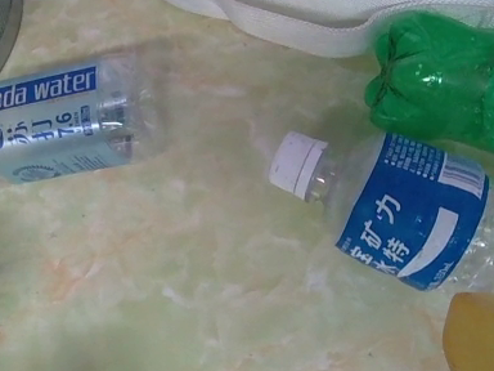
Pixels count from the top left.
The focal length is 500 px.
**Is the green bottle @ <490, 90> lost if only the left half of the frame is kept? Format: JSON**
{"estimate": "yes"}

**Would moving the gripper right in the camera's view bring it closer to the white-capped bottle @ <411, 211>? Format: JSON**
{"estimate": "yes"}

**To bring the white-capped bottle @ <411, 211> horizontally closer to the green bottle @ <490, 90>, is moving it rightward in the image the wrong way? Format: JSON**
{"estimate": "no"}

